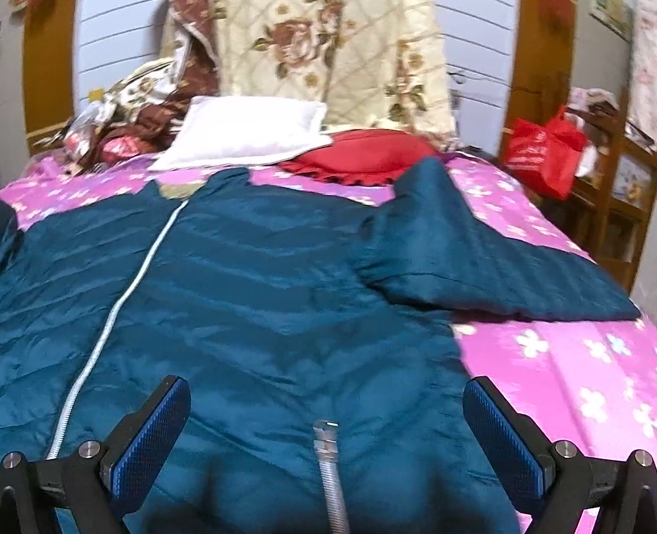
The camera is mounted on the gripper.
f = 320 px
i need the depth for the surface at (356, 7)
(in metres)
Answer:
roughly 0.774 metres
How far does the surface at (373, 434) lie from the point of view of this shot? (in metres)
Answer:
roughly 0.168 metres
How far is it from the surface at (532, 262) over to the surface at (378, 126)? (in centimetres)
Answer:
roughly 67.7 centimetres
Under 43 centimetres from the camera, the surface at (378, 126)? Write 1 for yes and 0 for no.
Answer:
0
